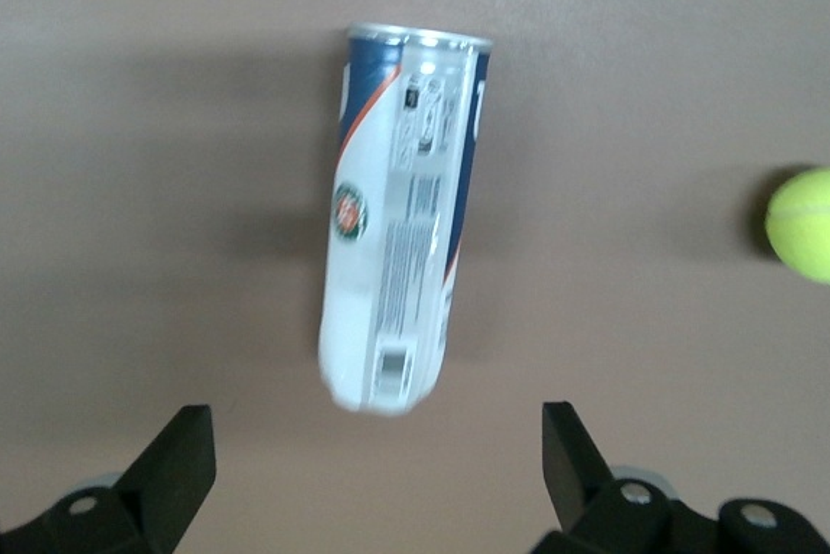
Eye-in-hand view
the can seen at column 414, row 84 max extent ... 210 millimetres
